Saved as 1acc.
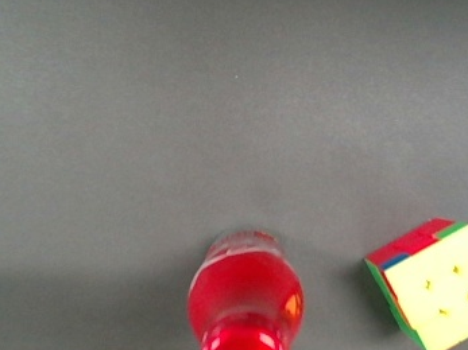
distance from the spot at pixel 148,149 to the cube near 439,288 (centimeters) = 19
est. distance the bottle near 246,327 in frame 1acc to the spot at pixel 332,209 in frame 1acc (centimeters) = 19
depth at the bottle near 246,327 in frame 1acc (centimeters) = 16
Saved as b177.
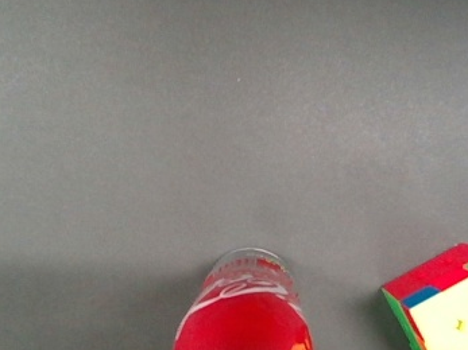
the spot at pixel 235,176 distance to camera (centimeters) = 29
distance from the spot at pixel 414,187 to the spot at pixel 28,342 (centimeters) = 23
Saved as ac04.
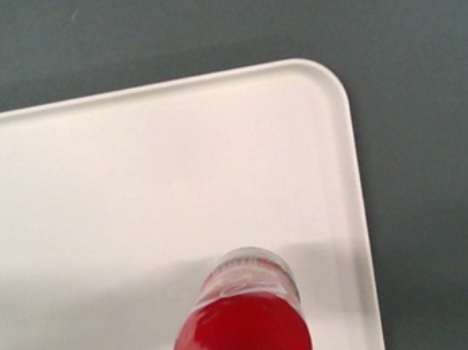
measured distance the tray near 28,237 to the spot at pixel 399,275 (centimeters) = 26
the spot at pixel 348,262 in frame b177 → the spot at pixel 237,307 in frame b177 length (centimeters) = 13
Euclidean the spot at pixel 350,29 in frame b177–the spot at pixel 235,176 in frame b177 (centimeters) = 10
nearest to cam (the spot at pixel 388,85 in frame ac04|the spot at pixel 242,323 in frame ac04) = spot at pixel 242,323 in frame ac04
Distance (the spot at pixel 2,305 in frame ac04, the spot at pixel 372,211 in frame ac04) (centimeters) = 27
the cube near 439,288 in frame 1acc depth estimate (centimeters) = 28
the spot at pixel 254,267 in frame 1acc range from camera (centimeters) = 21
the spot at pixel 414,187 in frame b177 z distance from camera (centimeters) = 29
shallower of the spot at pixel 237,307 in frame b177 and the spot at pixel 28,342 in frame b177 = spot at pixel 237,307 in frame b177
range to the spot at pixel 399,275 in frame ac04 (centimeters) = 36
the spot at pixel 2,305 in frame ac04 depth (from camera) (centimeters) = 37
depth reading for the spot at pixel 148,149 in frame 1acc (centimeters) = 33
